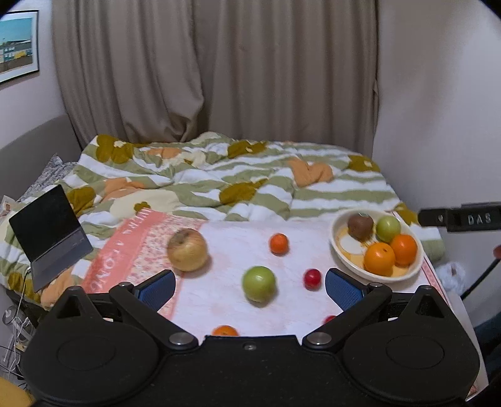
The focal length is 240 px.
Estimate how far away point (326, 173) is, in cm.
101.2
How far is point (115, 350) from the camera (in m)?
0.049
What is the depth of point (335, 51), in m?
1.097
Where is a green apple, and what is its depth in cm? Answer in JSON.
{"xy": [258, 281], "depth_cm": 31.9}
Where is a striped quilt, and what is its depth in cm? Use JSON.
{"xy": [117, 177], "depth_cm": 96.2}
